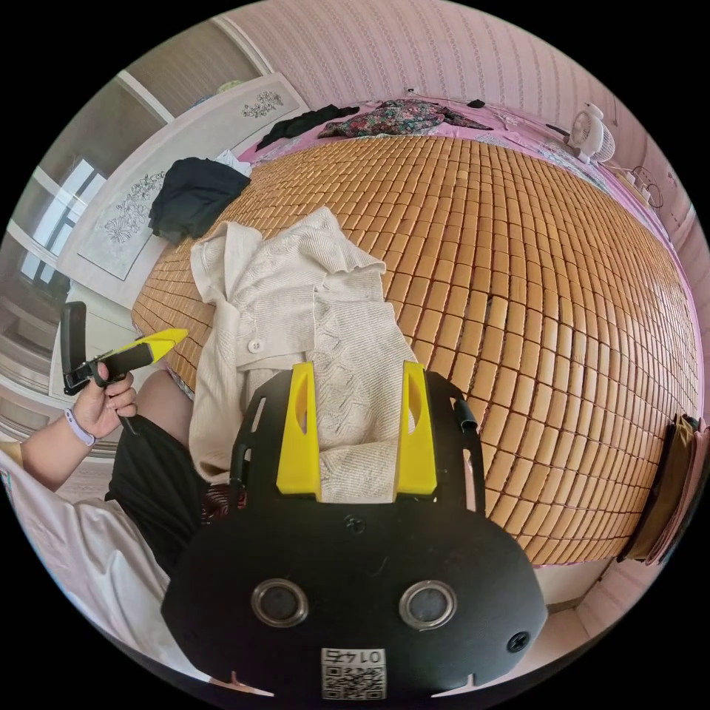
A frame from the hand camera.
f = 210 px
What's the distance to the spot at (489, 212) from the camera position?
A) 6.0 inches B) 9.8 inches
=> B
Could you estimate how far the spot at (322, 177) is from the camera?
A) 9.9 inches B) 6.2 inches C) 15.8 inches
=> C
does the camera sit more than 50 inches from the spot at (222, 209)
A) No B) Yes
=> A
Tell me the distance from the viewpoint to the spot at (498, 279).
A) 17.6 inches B) 8.5 inches C) 4.1 inches
=> B
